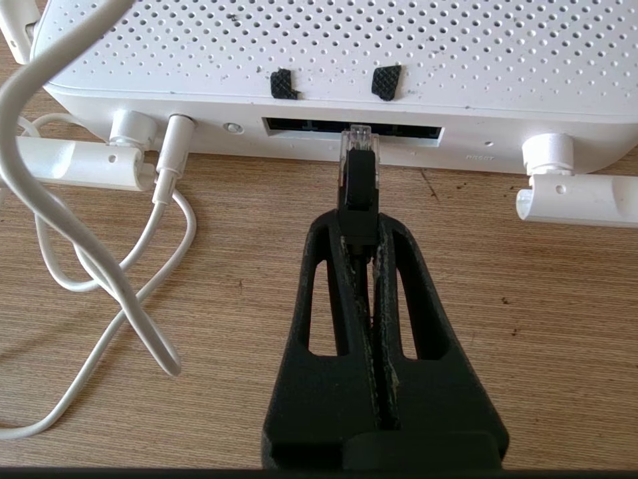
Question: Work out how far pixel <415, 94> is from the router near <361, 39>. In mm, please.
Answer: 24 millimetres

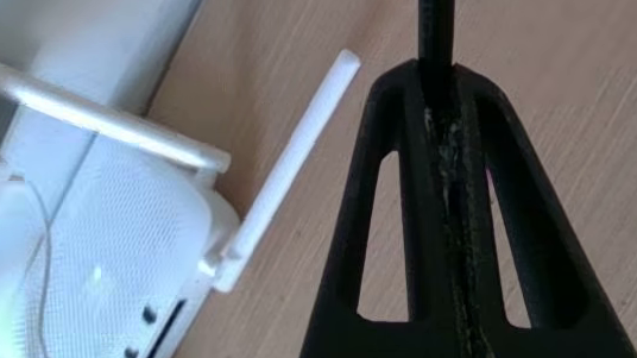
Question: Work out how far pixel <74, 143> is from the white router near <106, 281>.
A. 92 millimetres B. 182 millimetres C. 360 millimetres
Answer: A.

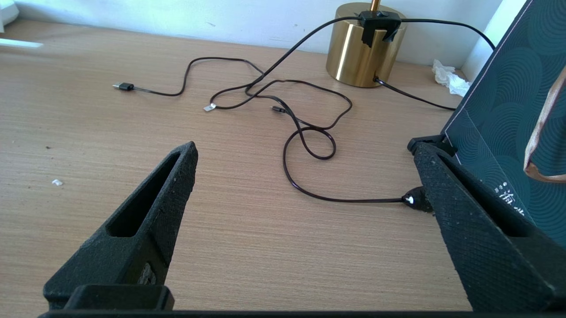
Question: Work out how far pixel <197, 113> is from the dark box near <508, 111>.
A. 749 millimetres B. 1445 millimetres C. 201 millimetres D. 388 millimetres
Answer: D.

